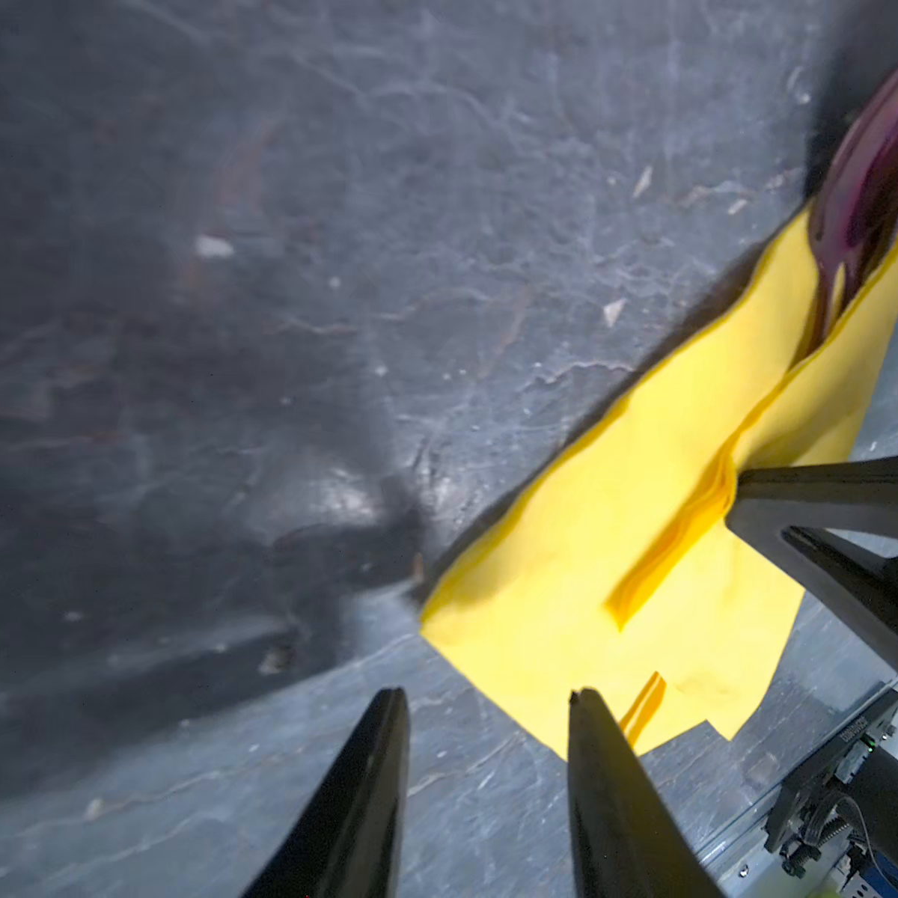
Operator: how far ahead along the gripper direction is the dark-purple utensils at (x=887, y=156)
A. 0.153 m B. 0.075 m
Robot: B. 0.075 m
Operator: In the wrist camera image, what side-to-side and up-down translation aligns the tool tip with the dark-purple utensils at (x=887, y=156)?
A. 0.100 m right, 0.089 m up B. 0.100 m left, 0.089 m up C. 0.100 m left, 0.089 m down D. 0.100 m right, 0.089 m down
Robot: A. 0.100 m right, 0.089 m up
